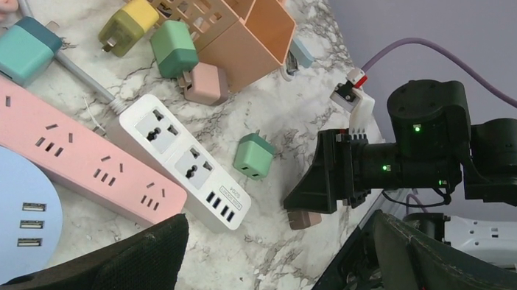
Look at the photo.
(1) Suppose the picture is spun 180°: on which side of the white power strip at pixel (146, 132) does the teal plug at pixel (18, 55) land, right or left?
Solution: right
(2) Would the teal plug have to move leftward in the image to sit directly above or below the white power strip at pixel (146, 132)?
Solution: no
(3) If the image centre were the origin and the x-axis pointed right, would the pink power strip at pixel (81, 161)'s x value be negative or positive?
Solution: negative
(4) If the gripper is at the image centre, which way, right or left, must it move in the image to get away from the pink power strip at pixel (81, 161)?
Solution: right
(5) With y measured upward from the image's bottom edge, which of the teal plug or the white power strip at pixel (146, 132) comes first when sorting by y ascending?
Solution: the white power strip
